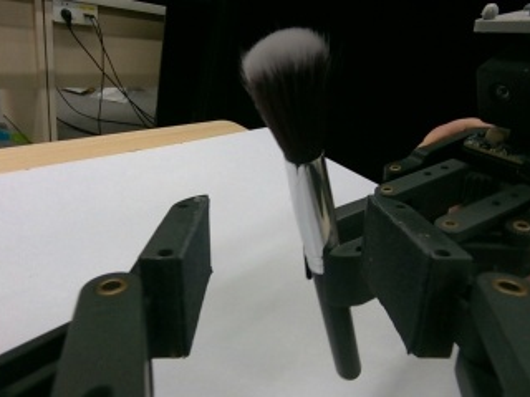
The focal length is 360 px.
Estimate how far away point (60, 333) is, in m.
0.07
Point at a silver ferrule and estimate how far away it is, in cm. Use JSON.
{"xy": [310, 184], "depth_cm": 10.6}
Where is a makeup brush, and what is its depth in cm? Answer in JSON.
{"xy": [285, 65], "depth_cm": 8.7}
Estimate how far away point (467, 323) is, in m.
0.07
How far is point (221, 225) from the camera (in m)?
0.37
